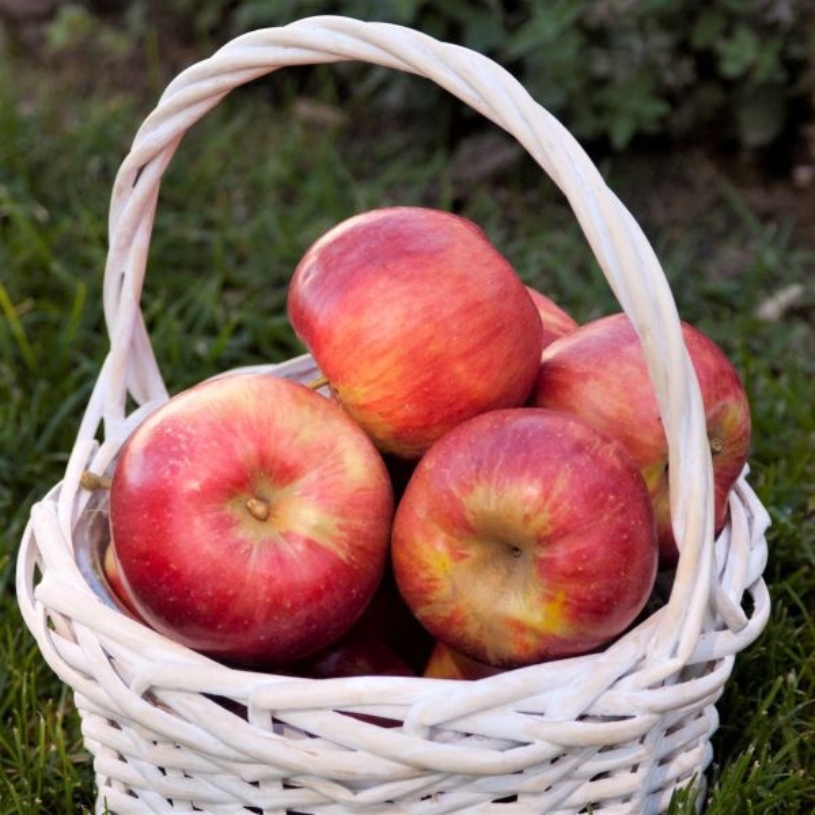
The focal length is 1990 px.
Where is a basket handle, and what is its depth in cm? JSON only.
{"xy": [552, 158], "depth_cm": 55.1}
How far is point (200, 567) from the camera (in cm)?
56.5
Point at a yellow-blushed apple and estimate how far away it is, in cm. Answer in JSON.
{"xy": [524, 538], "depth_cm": 56.7}
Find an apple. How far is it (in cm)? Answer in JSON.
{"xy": [251, 520], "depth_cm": 57.4}
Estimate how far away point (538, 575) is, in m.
0.566
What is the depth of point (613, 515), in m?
0.562
